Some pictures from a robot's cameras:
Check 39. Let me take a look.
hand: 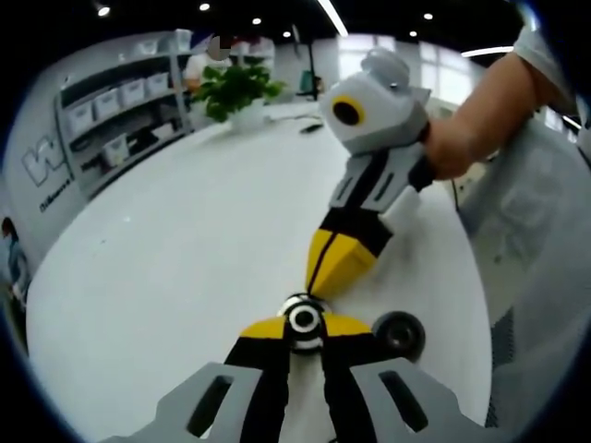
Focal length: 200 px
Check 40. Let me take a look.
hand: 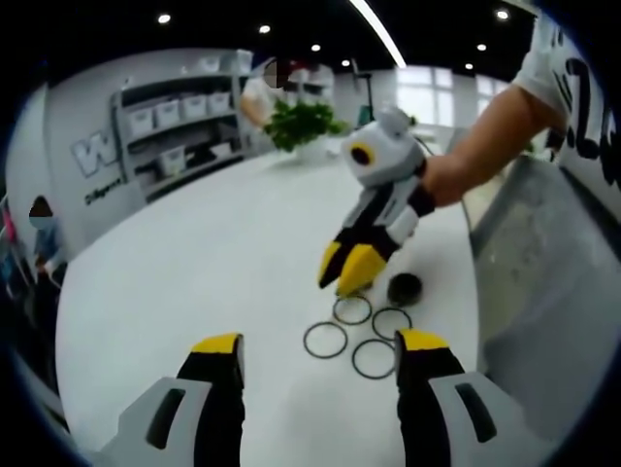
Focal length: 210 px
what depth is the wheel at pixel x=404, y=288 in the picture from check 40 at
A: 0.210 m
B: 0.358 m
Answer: A
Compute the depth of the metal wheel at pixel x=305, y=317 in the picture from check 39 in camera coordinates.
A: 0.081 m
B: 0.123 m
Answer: B
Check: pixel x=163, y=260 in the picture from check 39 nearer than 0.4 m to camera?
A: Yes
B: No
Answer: A
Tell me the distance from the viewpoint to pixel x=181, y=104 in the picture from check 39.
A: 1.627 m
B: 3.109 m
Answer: A
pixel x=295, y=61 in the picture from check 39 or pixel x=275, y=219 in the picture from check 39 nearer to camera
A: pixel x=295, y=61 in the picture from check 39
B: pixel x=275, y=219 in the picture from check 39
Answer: B
